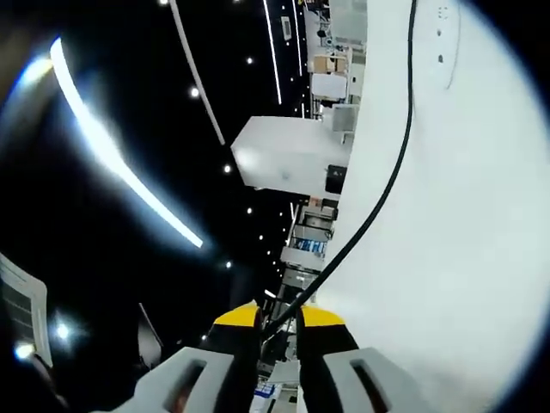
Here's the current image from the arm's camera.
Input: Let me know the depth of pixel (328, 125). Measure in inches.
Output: 81.5 inches
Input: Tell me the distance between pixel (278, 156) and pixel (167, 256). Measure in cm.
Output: 244.6 centimeters
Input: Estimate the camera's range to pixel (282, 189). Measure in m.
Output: 3.406 meters
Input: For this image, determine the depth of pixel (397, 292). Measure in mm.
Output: 162 millimeters
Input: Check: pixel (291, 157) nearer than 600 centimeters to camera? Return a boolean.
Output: True
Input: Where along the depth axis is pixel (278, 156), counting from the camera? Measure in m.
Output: 2.745 meters
